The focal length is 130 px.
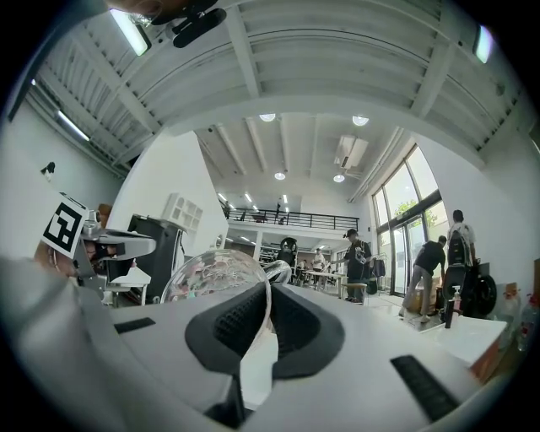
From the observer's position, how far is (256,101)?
109.4 centimetres

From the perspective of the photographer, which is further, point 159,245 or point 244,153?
point 244,153

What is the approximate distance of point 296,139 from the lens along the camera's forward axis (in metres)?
5.231

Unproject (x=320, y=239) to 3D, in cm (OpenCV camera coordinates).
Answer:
(276.7, 111.8, 667.3)

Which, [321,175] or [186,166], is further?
[321,175]

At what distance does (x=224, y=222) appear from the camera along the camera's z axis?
4.748 meters

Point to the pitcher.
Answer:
(211, 274)

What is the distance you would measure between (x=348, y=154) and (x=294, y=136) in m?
2.510

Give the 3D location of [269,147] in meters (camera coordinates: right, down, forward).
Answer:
(-0.022, -3.668, 5.962)

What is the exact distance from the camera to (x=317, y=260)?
493.4 cm

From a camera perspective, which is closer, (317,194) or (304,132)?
(304,132)

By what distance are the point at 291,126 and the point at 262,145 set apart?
5.964 ft

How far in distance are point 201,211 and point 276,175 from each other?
13.328ft

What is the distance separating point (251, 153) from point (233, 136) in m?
1.293

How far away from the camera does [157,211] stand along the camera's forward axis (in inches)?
81.29

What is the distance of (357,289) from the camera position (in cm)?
144.6

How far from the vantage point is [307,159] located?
6.140 m

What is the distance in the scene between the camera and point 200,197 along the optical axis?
3.321 meters
